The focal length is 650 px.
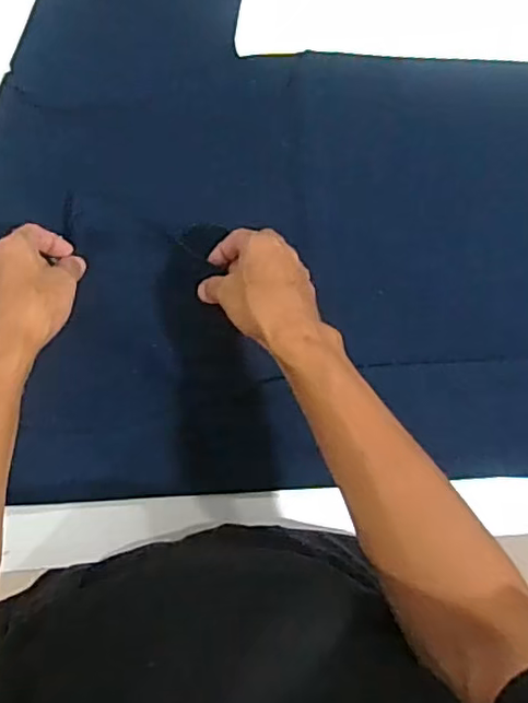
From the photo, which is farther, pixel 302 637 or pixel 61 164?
pixel 61 164

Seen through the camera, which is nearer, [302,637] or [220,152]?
[302,637]

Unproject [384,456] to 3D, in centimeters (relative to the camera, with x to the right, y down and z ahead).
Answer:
(7.8, 6.6, 44.2)

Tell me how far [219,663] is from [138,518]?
0.176 meters

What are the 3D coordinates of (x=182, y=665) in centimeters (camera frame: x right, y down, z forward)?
(-5.4, 20.1, 44.9)

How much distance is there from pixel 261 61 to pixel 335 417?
0.363 m

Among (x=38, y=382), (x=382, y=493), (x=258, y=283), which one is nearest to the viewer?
(x=382, y=493)

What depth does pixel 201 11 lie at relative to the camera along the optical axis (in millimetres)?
592

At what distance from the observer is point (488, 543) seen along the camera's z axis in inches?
16.70

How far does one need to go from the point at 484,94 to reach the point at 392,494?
1.429 ft

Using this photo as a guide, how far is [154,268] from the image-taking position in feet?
1.928

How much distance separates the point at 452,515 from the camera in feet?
1.412

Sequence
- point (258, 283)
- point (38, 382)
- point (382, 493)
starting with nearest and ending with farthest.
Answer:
point (382, 493) < point (258, 283) < point (38, 382)

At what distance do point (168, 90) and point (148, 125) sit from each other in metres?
0.040

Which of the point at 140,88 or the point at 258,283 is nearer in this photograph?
the point at 258,283

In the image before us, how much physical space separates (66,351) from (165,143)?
0.210 meters

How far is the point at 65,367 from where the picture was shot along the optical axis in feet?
1.876

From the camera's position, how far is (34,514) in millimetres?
575

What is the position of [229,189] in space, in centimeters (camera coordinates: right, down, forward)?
(-3.4, -15.6, 60.6)

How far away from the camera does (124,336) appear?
0.588 metres

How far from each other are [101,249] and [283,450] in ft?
0.802

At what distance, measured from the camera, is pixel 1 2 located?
582 millimetres

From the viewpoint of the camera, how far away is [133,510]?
597mm
